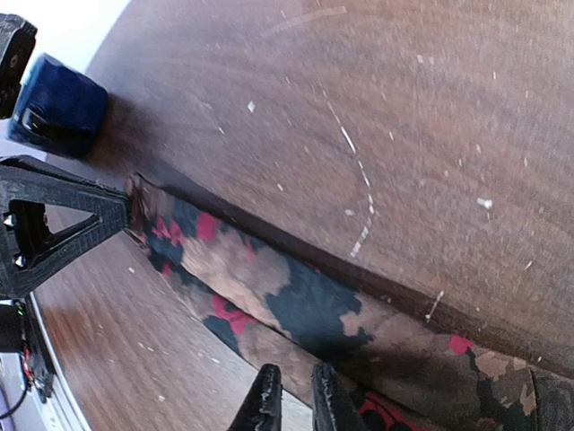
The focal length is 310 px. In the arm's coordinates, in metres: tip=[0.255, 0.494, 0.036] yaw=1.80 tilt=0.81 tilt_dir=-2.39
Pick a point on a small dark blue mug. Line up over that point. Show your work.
Small dark blue mug: at (56, 120)
Going straight down, the gripper lands at: (313, 368)
Gap right in the picture ≈ -0.206 m
Gap up in the picture ≈ 0.160 m
Picture right, in the arm's axes = (cos(yaw), sin(yaw)) = (cos(1.80), sin(1.80)) = (-0.227, 0.974)
Picture up, in the arm's axes = (-sin(yaw), cos(yaw)) = (-0.974, -0.227)
Move = gap right * picture right + gap up * picture up = -0.206 * (-0.227, 0.974) + 0.160 * (-0.974, -0.227) = (-0.109, -0.237) m
New position = tip + move = (0.255, 0.494) + (-0.109, -0.237) = (0.146, 0.257) m
Distance to move = sqrt((-0.109)^2 + (-0.237)^2) = 0.261 m
Lined up to begin with (within 0.02 m)? 0.261 >= 0.02, so no
